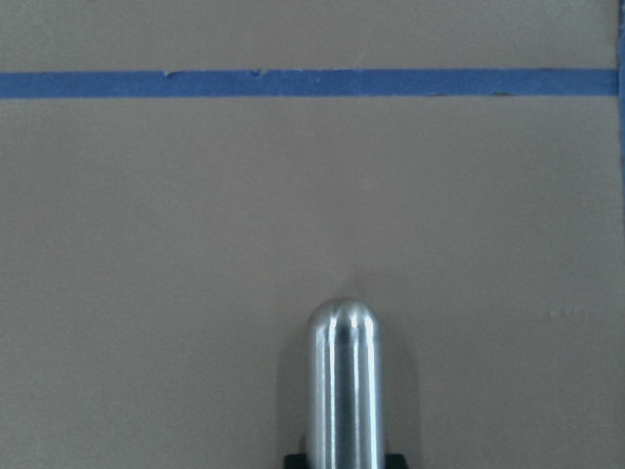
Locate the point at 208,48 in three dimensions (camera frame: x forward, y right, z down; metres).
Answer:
(0.164, -0.038, -0.068)

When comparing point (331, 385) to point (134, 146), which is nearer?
point (331, 385)

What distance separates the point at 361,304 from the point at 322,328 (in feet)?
0.055

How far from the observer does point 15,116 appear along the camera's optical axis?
0.533ft

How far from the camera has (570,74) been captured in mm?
163

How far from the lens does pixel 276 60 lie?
16.3 centimetres

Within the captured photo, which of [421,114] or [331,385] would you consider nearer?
[331,385]

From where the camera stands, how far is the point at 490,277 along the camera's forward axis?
0.522 feet

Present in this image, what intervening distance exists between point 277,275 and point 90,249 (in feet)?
0.219

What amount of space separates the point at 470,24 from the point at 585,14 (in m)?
0.043

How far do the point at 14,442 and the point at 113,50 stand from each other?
0.143m

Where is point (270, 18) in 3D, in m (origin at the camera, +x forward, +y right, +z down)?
(0.164, -0.015, -0.079)

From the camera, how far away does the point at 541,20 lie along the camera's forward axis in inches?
6.46

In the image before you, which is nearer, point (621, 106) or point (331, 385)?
point (331, 385)

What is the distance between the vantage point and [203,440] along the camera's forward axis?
0.157m

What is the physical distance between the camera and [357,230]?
160mm

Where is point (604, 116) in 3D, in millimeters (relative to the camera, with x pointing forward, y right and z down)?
(162, 104, -43)

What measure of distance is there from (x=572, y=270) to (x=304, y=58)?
0.398ft

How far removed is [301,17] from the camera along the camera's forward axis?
0.538 ft

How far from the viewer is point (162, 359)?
0.158 meters

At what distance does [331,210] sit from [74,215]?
3.58 inches
